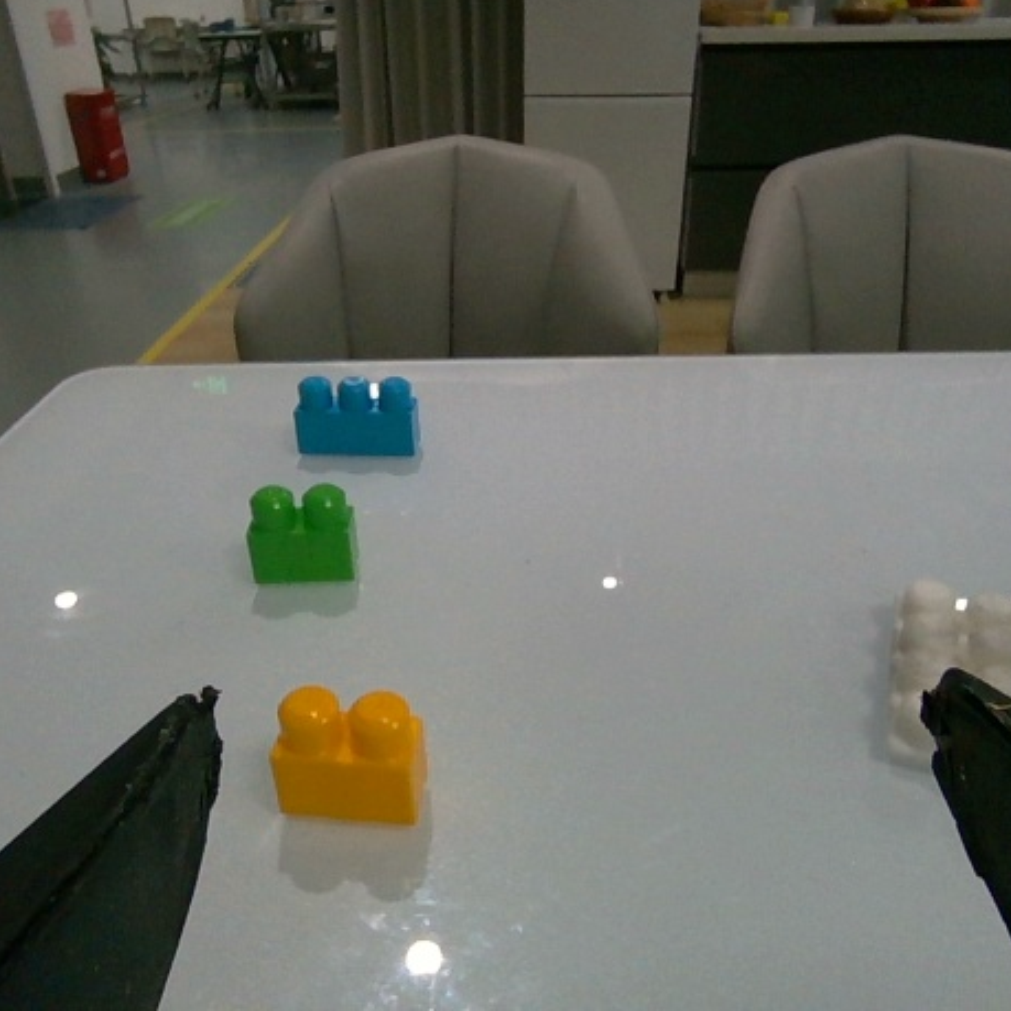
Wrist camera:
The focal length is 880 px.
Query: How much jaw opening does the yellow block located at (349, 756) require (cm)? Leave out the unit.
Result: 6.7
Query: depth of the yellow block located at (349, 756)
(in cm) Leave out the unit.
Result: 37.7
